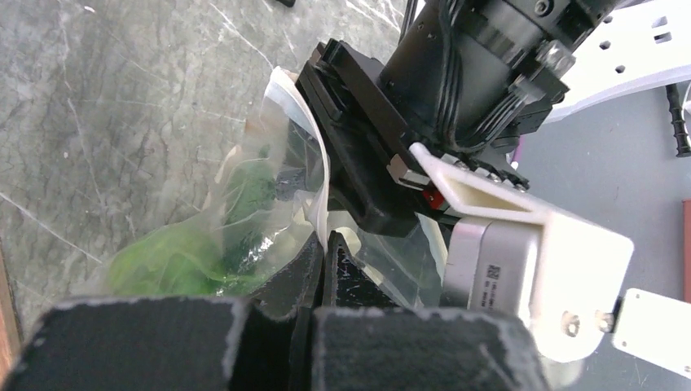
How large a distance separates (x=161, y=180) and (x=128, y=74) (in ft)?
0.317

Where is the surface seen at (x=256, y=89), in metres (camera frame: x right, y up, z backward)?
(-0.084, 0.103, -0.332)

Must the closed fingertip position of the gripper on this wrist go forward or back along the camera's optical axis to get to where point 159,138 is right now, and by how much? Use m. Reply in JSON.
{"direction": "forward", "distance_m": 0.148}

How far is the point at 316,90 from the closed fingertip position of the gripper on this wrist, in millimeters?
68

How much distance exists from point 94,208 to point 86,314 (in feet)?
0.974

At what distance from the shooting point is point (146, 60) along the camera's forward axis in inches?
11.99

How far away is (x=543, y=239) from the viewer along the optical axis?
0.092 meters

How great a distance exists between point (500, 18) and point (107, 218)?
11.75 inches

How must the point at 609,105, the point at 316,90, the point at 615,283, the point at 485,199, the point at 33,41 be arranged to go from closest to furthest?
the point at 615,283
the point at 485,199
the point at 316,90
the point at 33,41
the point at 609,105

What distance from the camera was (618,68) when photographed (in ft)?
0.719

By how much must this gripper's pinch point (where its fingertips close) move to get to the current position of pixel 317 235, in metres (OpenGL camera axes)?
(-0.004, 0.004, 0.017)

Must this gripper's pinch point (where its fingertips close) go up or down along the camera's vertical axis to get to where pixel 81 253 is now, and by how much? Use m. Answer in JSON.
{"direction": "down", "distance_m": 0.025}

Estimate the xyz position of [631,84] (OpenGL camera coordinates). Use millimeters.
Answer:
(183, 72, -222)

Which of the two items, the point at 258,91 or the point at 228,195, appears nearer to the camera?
the point at 228,195

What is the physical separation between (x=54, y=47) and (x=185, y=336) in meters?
0.362

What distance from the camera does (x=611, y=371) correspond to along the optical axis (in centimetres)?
41.4

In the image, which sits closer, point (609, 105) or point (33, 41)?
point (33, 41)

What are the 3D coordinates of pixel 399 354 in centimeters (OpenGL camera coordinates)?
(0.5, -1.4, -3.1)

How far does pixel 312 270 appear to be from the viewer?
98mm

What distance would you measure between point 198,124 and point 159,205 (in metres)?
0.078

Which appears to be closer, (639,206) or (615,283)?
(615,283)

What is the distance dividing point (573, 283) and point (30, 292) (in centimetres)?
33.4

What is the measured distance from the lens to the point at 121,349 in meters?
0.031

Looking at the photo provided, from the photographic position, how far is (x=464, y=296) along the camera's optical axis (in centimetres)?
10.3

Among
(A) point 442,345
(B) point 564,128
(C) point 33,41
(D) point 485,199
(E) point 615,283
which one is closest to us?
(A) point 442,345

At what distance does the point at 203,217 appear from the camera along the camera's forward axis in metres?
0.296

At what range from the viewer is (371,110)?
0.459 feet
